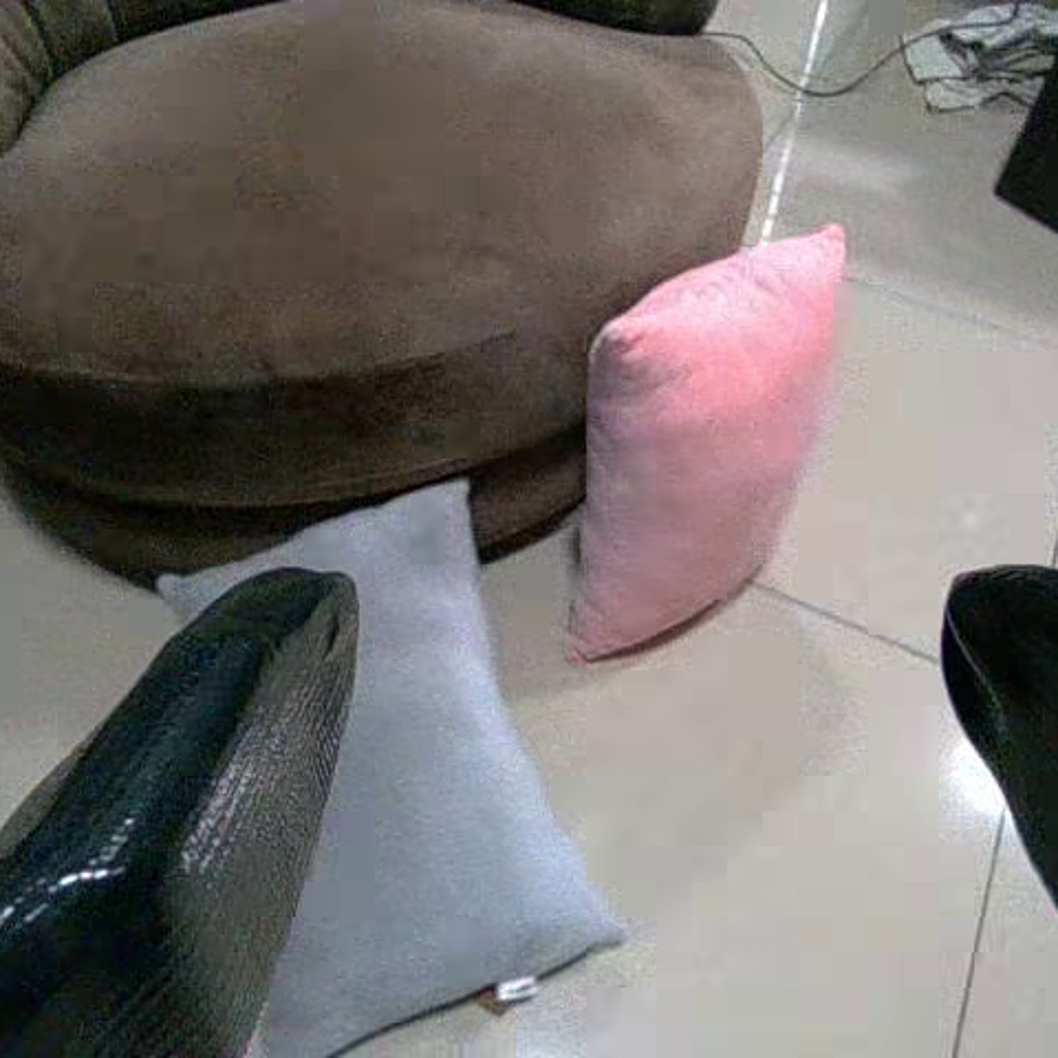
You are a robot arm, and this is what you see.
What's the biggest dimension of the pink pillow? (in inches)
13.0
At what distance from the camera does the pink pillow appear? (in inches)
25.9
